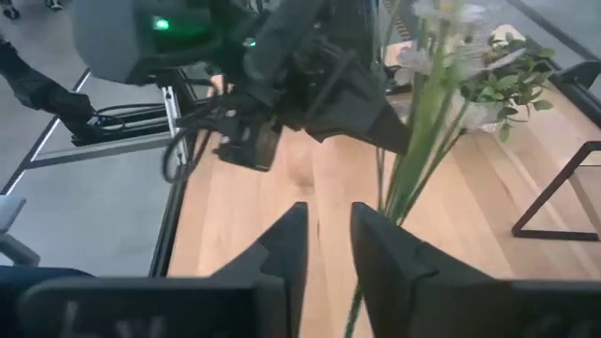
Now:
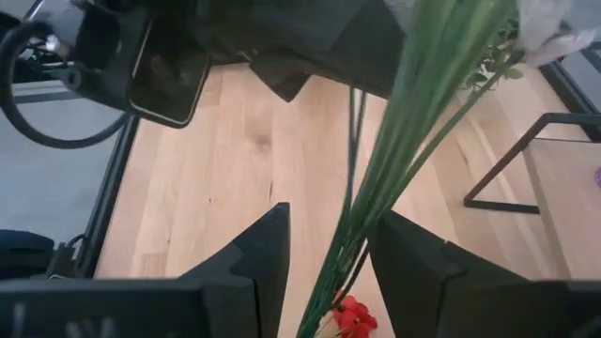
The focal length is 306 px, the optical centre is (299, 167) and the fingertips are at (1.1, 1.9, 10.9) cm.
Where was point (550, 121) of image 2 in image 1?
[593, 149]
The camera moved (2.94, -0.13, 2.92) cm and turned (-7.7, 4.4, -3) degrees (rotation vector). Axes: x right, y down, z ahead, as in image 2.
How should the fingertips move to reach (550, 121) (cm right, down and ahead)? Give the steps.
In image 1: (593, 149)
Lens distortion: small
Corrected for the turn = (593, 149) rotated by (7.7, -4.4, 3) degrees = (556, 124)
Shift in x = 556 − 550 = 6 px, too small to triangulate
Depth by eye ≈ 25.8 cm
Right of the camera ≈ 21.5 cm
Down from the camera ≈ -3.9 cm
Offset = (right, down, depth) − fingertips = (21.5, -3.9, 25.8) − (1.1, 1.9, 10.9) = (20.4, -5.8, 14.9) cm
Would the fingertips close on that exact spot? no
